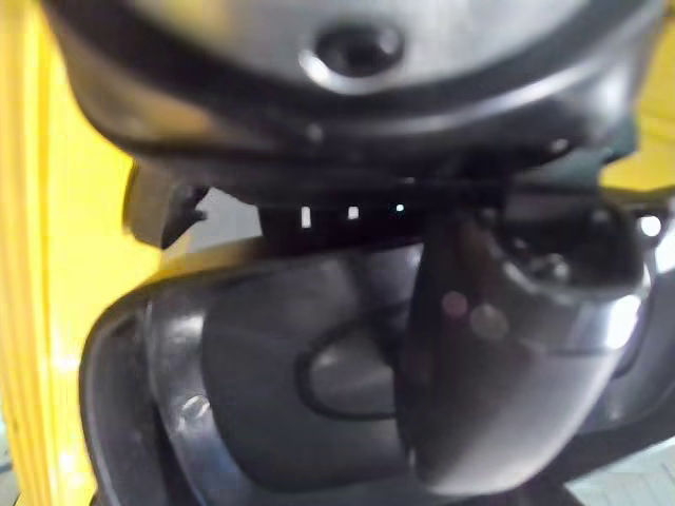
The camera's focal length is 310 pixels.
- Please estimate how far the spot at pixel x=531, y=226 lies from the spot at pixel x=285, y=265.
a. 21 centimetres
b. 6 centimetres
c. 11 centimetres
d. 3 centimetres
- b
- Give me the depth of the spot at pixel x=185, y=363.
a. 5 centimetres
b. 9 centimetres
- b
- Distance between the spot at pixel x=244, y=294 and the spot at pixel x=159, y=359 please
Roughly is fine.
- 3 centimetres.
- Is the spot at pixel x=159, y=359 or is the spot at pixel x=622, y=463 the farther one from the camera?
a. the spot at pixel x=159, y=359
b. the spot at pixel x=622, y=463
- b
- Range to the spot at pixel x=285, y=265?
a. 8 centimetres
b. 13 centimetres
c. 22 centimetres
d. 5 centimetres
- a
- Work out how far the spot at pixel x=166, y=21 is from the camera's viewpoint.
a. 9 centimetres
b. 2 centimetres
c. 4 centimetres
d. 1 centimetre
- c
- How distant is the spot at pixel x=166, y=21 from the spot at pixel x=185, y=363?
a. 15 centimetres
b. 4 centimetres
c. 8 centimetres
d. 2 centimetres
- c
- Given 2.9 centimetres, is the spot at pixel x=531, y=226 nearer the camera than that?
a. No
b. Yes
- a
